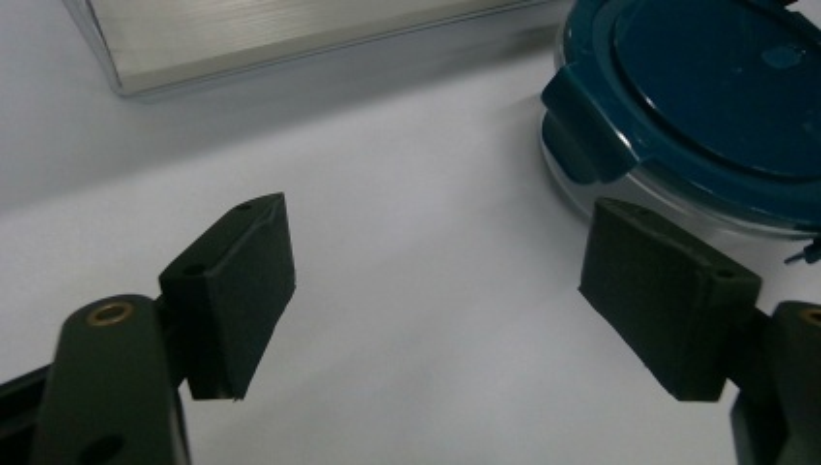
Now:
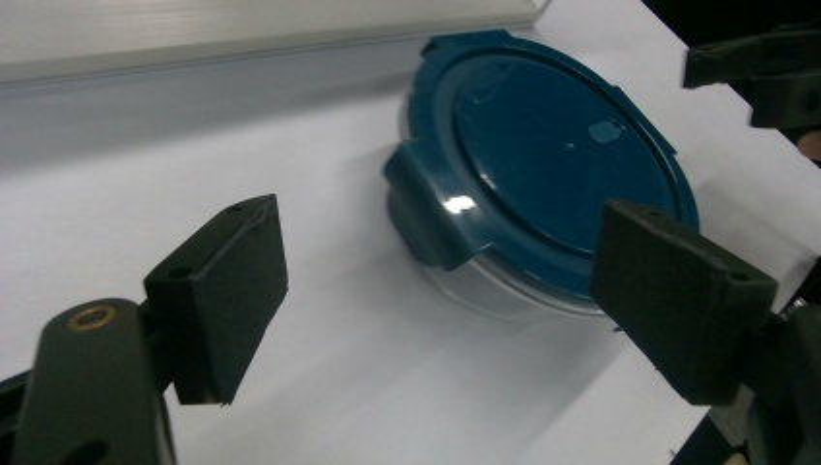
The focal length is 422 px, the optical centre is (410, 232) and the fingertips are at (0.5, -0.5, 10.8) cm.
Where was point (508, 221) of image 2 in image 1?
[670, 138]
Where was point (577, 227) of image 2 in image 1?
[750, 147]
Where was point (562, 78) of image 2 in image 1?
[729, 6]
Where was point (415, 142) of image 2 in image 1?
[574, 65]
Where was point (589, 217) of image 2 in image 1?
[765, 139]
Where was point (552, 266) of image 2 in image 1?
[721, 179]
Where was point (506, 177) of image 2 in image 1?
[668, 98]
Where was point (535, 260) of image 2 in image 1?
[701, 172]
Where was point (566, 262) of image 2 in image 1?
[736, 178]
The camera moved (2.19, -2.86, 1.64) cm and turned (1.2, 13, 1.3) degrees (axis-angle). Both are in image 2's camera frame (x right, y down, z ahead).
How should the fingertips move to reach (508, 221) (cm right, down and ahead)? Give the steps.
In image 1: (670, 138)
Lens distortion: small
With the camera's turn undone = (670, 138) rotated by (-1.2, -13, -1.3) degrees = (550, 152)
Disparity in y = 152 - 221 = -69 px
Pixels from centre = 152 - 232 = -80 px
Depth = (focal length * move down - pixels from centre * move ahead) / disparity = (422 * (-2.86) - (-80) * 1.64) / (-69) = (-1206.92 - (-131.2)) / (-69) = -1075.72 / (-69) = 15.6 cm
Right of the camera = (x - centre x) * depth / focal length = (508 - 410) * 15.6 / 422 = 3.6 cm
Down from the camera = (y - centre y) * depth / focal length = (221 - 232) * 15.6 / 422 = -0.4 cm
Offset = (right, down, depth) - fingertips = (3.6, -0.4, 15.6) - (0.5, -0.5, 10.8) = (3.1, 0.1, 4.8) cm
Would closing now pinch that exact spot? no
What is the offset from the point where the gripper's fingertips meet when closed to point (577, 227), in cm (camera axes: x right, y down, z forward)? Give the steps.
In image 1: (750, 147)
Lens distortion: small
With the camera's turn undone = (750, 147) rotated by (-1.2, -13, -1.3) degrees = (612, 161)
Disparity in y = 161 - 227 = -66 px
Pixels from centre = 161 - 232 = -71 px
Depth = (focal length * move down - pixels from centre * move ahead) / disparity = (422 * (-2.86) - (-71) * 1.64) / (-66) = (-1206.92 - (-116.44)) / (-66) = -1090.48 / (-66) = 16.5 cm
Right of the camera = (x - centre x) * depth / focal length = (577 - 410) * 16.5 / 422 = 6.5 cm
Down from the camera = (y - centre y) * depth / focal length = (227 - 232) * 16.5 / 422 = -0.2 cm
Offset = (right, down, depth) - fingertips = (6.5, -0.2, 16.5) - (0.5, -0.5, 10.8) = (6.0, 0.3, 5.7) cm
Would closing now pinch that exact spot? no
